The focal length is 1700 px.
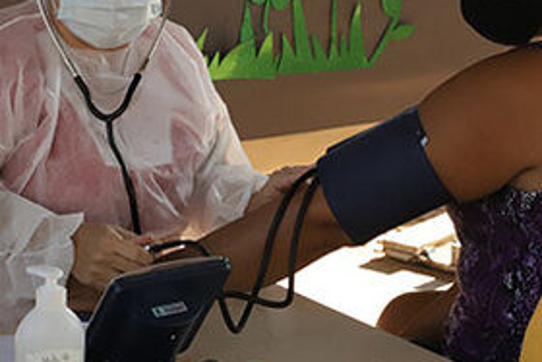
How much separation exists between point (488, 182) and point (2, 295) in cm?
78

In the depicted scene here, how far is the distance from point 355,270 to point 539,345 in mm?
2886

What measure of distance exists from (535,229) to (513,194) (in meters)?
0.06

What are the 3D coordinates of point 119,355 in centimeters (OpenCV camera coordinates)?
(-18, 20, 199)

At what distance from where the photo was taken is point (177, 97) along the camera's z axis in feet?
9.55

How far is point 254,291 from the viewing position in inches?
97.1

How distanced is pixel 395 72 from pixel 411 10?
0.21 meters

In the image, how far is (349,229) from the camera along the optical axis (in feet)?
7.98

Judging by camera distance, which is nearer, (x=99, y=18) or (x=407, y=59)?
(x=99, y=18)

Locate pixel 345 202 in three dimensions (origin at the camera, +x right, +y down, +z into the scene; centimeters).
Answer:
(11, 3, 242)

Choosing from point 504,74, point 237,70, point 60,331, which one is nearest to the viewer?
point 60,331

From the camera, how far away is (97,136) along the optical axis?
2.74m

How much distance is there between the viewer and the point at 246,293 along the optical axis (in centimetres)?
250

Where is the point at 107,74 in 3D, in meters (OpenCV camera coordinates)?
(-0.27, -0.17, 2.79)

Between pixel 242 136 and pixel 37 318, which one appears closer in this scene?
pixel 37 318

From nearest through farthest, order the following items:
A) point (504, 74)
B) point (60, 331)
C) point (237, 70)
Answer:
point (60, 331) → point (504, 74) → point (237, 70)

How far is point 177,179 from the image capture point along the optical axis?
2862 millimetres

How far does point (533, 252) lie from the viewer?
2.39 metres

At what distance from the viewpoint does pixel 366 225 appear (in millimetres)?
2424

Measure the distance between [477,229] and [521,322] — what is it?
0.48 feet

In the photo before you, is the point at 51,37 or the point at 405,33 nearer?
the point at 51,37

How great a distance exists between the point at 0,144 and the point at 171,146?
1.06 feet

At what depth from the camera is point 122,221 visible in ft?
9.10
